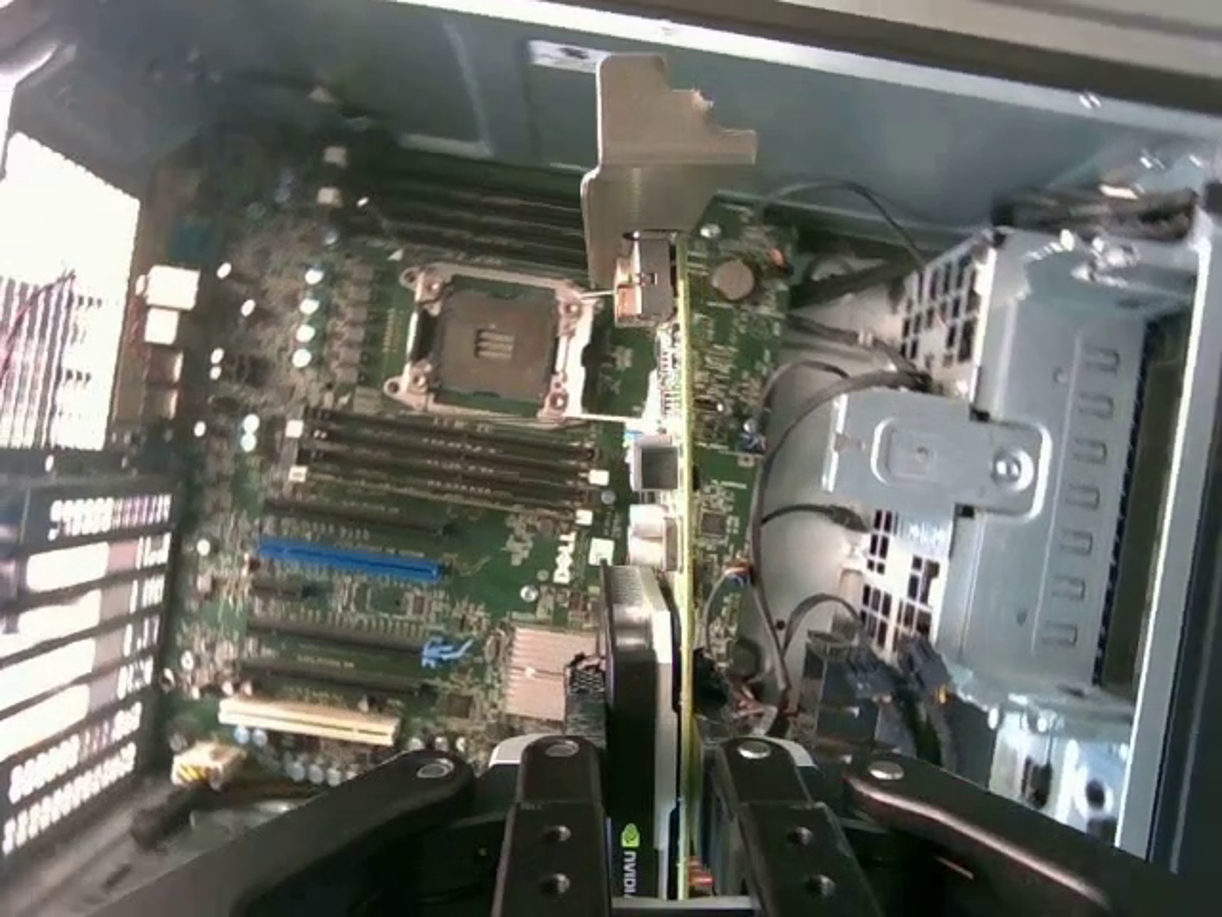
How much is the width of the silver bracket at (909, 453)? 5 cm
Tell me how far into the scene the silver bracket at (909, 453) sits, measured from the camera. Close to 30 cm.
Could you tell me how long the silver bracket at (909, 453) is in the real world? 9 cm end to end.
